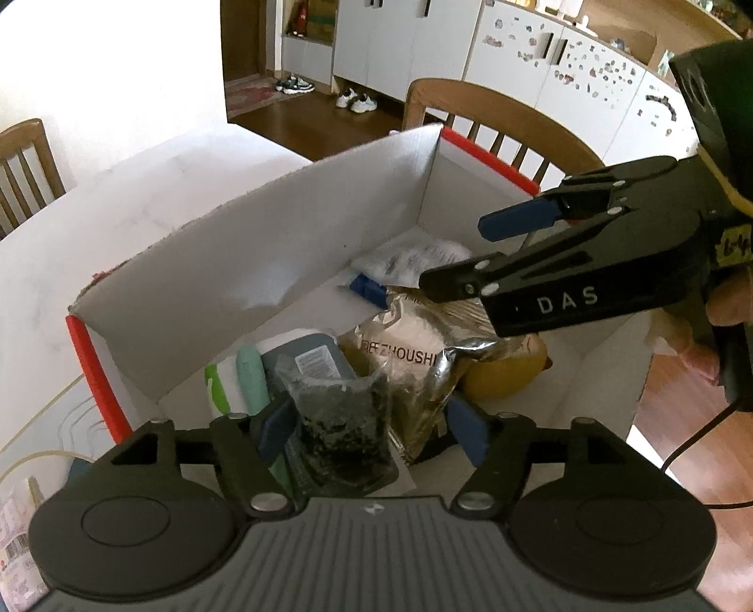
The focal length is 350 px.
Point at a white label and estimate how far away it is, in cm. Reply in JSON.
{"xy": [315, 364], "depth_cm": 17.7}
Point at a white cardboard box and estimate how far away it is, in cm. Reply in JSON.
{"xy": [252, 270], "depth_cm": 20.6}
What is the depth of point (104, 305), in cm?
13.1
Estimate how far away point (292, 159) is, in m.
0.380
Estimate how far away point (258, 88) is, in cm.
221.1
